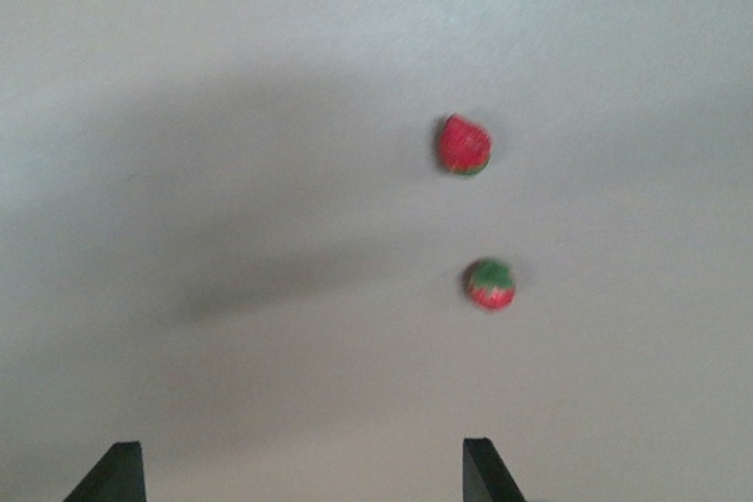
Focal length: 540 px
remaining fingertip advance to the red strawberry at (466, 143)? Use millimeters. 181 mm.
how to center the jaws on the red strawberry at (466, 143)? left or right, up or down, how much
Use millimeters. Right: 90 mm and up: 105 mm.
